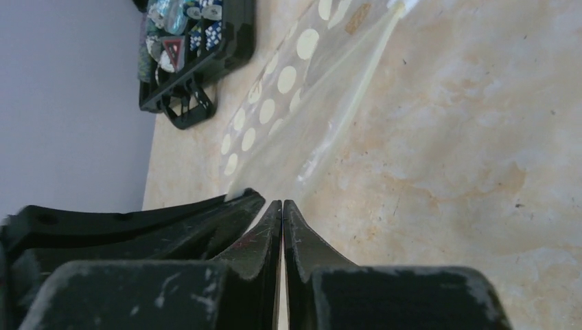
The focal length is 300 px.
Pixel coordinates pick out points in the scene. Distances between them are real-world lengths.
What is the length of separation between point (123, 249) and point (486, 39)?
0.265 meters

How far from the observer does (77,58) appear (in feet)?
1.927

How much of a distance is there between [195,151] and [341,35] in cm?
32.8

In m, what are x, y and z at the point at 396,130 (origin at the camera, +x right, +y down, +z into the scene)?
(0.090, -0.032, 0.255)

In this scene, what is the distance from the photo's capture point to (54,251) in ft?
0.396

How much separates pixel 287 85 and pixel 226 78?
0.150m

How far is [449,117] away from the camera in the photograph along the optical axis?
22.5 cm

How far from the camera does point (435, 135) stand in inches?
9.11

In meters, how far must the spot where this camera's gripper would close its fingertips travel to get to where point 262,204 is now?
0.050

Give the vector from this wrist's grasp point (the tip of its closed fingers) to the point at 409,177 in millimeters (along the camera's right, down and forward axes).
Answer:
(101, -12, 94)

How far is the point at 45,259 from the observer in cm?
11.5

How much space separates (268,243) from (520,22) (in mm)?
228

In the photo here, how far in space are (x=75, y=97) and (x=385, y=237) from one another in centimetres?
65.4

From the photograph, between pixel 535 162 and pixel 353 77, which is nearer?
pixel 535 162

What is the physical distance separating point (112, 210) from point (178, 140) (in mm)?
265

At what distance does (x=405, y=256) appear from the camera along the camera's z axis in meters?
0.240

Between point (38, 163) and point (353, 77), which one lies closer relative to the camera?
point (353, 77)

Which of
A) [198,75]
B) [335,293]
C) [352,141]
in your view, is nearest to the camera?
[335,293]

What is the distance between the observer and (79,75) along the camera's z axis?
1.945 ft

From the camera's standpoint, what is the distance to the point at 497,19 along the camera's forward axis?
0.679 ft

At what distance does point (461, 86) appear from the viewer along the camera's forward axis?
220 millimetres

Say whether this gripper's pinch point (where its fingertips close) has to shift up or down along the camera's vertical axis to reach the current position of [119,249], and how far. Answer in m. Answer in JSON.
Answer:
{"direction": "down", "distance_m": 0.018}

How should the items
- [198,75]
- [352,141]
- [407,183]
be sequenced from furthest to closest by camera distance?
[198,75]
[352,141]
[407,183]

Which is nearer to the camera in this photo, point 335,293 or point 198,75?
point 335,293

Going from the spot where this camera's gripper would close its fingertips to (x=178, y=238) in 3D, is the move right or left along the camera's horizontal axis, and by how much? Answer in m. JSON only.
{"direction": "left", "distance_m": 0.055}

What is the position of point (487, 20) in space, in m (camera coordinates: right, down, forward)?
(0.142, -0.105, 0.211)

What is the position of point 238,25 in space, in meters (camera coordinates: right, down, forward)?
(-0.070, -0.187, 0.392)
